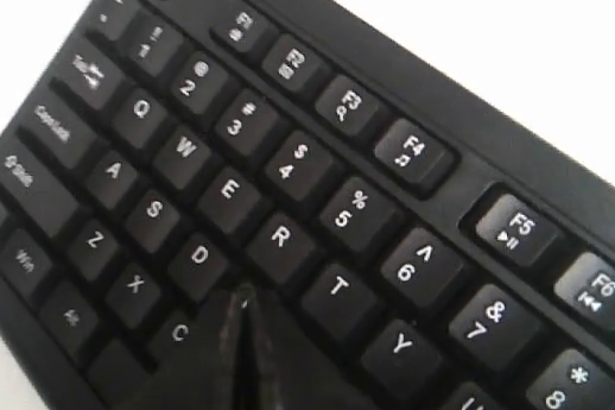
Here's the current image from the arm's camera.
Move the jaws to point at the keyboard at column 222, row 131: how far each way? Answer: Left 0.5 cm and up 3.5 cm
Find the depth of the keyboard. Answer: 16.0 cm
